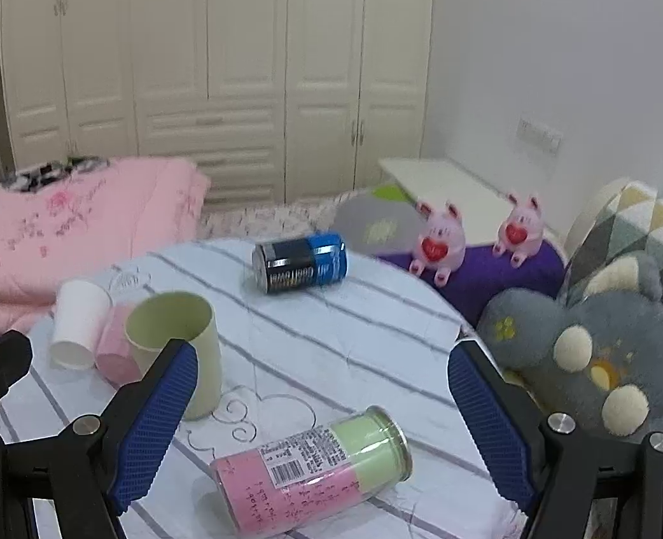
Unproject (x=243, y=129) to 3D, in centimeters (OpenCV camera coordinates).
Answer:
(-45.2, -71.5, 188.9)

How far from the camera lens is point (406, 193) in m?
1.499

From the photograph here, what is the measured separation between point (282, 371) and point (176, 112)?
178.5 cm

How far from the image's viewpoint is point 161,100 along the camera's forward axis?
5.582 ft

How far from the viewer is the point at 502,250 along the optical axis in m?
0.872

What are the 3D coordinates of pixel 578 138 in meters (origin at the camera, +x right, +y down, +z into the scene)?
(0.804, -0.408, 1.033)

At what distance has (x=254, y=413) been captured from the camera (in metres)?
0.338

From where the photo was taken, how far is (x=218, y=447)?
0.301 m

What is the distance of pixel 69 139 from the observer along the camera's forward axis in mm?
1651

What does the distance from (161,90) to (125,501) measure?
2.029m

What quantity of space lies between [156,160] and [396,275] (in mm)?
1314

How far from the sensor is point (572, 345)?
2.171 feet

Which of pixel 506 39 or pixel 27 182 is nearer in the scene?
pixel 27 182

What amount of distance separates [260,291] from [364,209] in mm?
961

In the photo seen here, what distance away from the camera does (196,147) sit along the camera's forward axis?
73.64 inches

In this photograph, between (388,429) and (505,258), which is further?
(505,258)

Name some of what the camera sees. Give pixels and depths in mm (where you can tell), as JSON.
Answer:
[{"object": "green cup", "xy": [205, 359]}, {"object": "grey plush toy", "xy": [620, 354], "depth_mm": 574}]

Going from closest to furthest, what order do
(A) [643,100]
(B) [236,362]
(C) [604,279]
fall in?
1. (B) [236,362]
2. (C) [604,279]
3. (A) [643,100]
